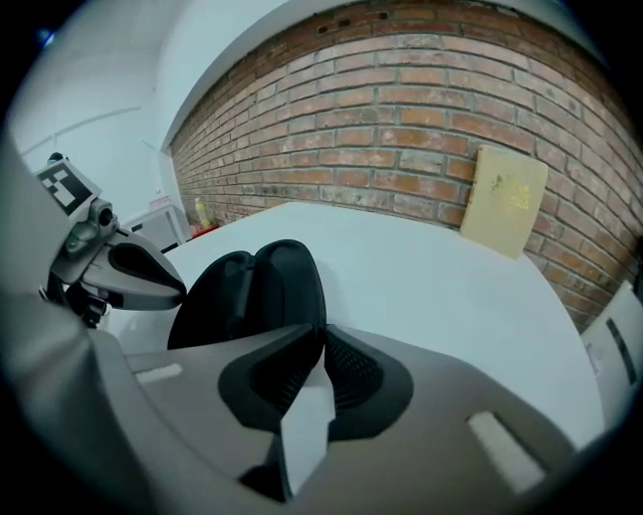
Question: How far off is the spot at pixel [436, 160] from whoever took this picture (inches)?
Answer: The spot at pixel [436, 160] sits about 11.3 inches away.

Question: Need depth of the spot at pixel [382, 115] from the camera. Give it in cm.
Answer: The depth is 30.0 centimetres.

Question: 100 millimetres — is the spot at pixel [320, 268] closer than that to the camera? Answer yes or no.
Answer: No.

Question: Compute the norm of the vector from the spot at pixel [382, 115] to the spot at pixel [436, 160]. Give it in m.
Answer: Around 0.181 metres.

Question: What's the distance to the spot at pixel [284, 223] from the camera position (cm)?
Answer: 38.1 centimetres or so.

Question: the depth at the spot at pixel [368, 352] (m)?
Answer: Around 0.068 metres.

